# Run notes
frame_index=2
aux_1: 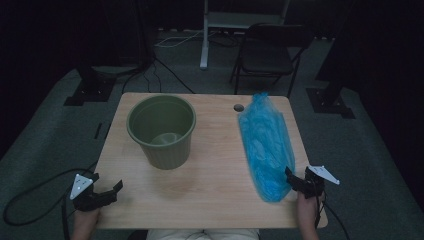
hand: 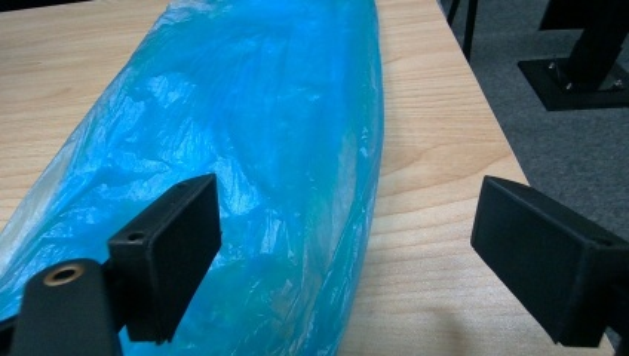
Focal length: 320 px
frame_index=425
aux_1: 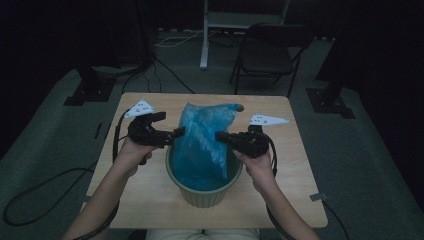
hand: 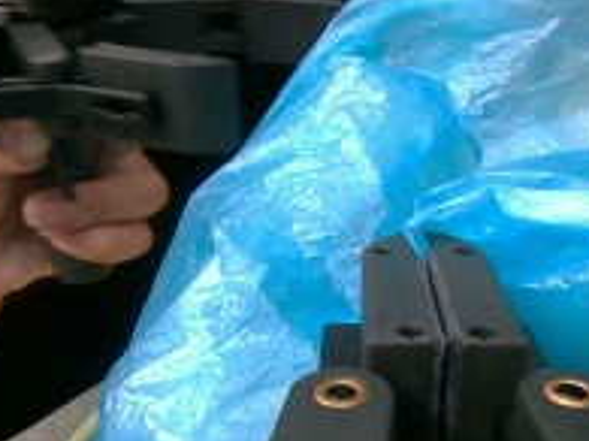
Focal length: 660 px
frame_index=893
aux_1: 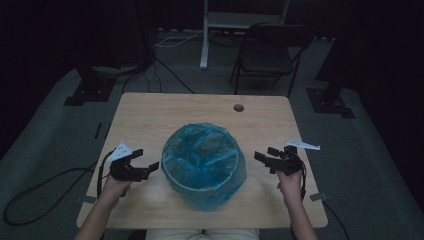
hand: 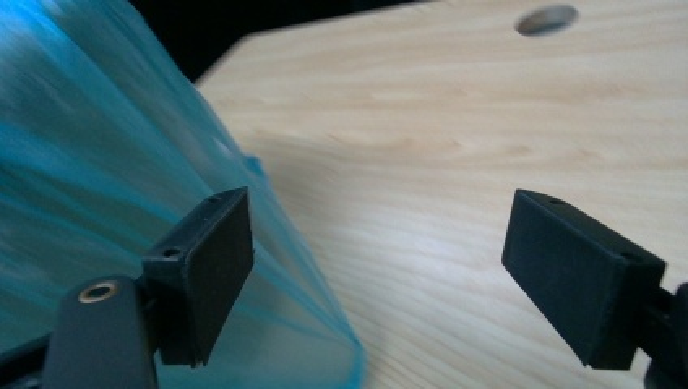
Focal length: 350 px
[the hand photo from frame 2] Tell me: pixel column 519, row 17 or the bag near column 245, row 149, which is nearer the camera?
The bag near column 245, row 149.
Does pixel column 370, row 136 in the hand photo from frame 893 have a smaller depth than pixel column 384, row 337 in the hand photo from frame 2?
No.
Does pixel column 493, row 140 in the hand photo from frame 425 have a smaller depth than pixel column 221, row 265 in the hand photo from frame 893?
No.
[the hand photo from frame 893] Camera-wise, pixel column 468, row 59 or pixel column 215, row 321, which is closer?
Pixel column 215, row 321.
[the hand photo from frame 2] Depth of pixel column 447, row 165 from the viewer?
15.7 centimetres.
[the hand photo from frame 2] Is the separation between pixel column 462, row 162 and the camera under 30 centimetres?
Yes.
